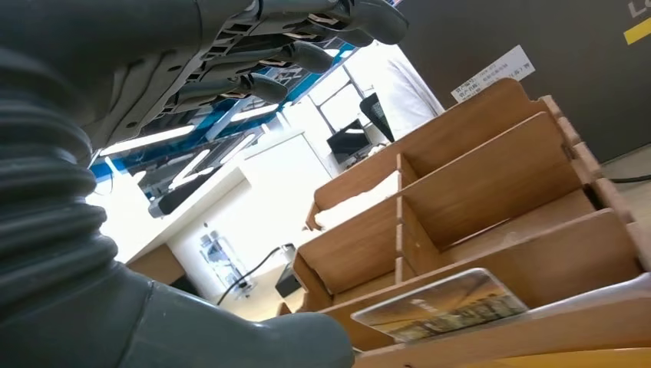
> How much distance separates the camera from point (490, 264)? Report lengths in centimeters. Answer in a sentence.
The distance from the camera to point (490, 264) is 14.2 cm.
> Is it more than 20 cm from the camera to point (536, 302)?
No
> What distance is point (436, 129) from the camera at? Report lengths in centimeters. Answer in a sentence.
From the viewpoint of this photo, point (436, 129) is 23.1 cm away.
> Distance between point (490, 264) and point (436, 129) please
Report lengths in centimeters. Answer in a sentence.
In the real scene, point (490, 264) and point (436, 129) are separated by 11.6 cm, point to point.
